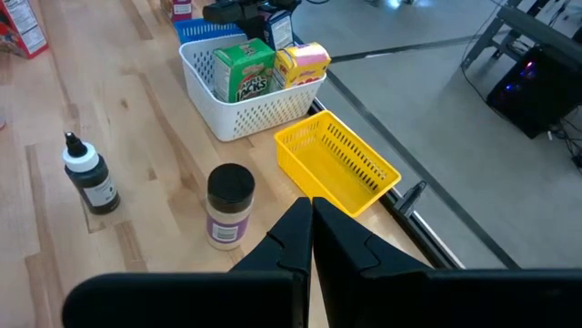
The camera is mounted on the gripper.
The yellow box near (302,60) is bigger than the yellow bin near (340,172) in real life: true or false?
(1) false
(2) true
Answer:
1
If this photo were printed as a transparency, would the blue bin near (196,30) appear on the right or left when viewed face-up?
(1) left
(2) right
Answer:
1
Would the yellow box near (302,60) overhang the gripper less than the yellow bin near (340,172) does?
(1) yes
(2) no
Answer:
1
